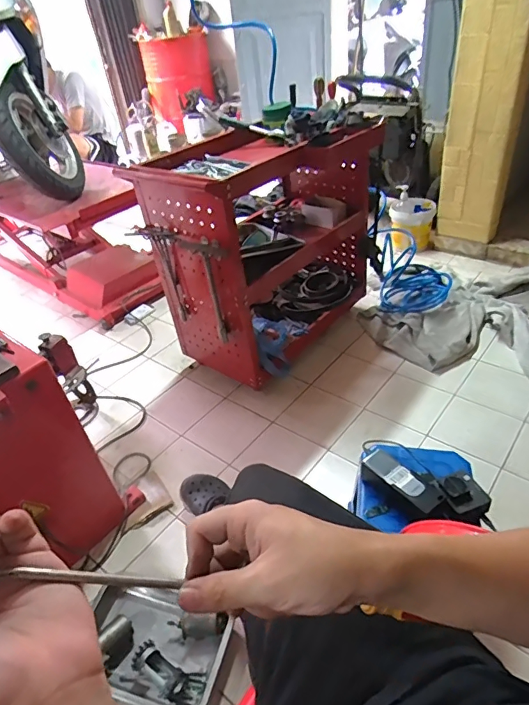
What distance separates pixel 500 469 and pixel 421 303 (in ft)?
2.681

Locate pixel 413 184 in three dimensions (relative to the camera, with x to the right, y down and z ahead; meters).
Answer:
(0.806, -0.910, 2.466)

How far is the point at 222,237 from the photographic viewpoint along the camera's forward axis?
3.823ft

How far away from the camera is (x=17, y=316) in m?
2.405

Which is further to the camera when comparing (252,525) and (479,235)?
(479,235)

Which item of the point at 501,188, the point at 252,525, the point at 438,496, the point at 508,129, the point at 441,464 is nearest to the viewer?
the point at 252,525

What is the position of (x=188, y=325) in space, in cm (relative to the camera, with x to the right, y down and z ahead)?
(-25.5, -8.9, 152.5)

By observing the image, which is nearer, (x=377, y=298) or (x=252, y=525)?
(x=252, y=525)

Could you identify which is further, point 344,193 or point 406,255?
point 406,255

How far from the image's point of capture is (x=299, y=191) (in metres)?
1.795

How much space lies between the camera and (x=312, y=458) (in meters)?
1.319

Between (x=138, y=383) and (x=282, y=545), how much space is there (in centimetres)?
148.1

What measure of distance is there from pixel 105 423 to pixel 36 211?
1352 millimetres

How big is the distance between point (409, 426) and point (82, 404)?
43.31 inches

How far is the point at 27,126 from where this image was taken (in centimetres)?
177.2

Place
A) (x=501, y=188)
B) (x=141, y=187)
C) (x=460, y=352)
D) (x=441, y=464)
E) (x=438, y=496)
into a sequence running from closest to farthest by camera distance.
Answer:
(x=438, y=496) → (x=441, y=464) → (x=141, y=187) → (x=460, y=352) → (x=501, y=188)

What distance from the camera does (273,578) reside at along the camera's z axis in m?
0.259

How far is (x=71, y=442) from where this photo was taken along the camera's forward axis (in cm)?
102.0

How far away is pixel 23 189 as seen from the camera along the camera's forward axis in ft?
7.250

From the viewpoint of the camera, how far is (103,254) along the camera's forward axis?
2.375 meters

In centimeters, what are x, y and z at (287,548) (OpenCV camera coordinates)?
(1.4, 11.5, 26.7)

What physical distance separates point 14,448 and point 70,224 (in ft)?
3.681

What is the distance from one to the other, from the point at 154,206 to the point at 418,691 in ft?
4.007
